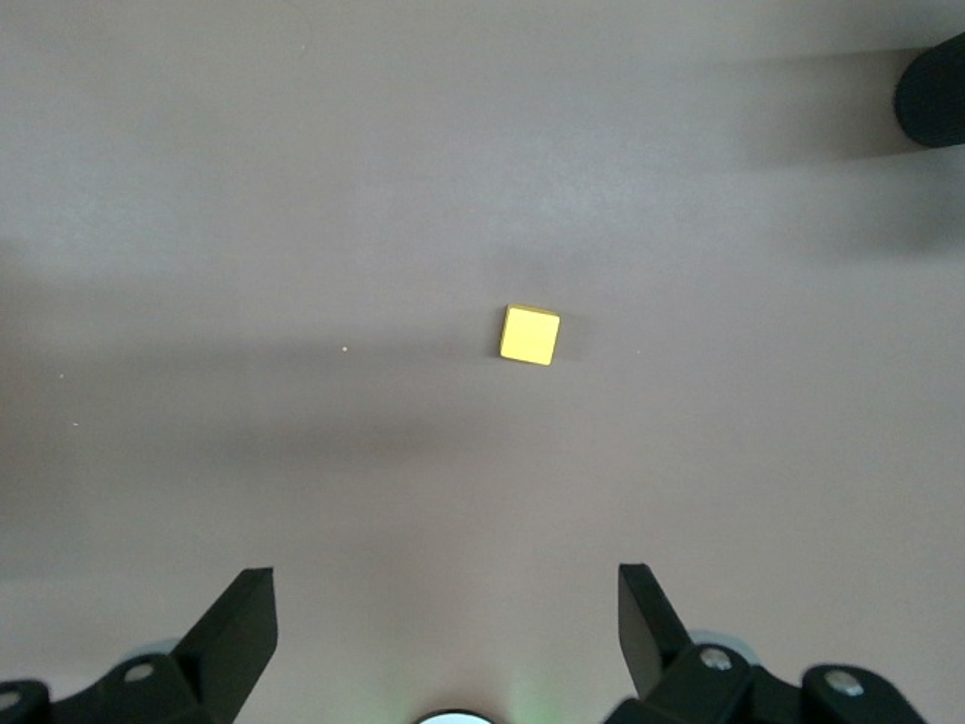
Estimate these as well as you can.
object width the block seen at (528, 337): 5 centimetres.
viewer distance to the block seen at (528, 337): 57 centimetres.
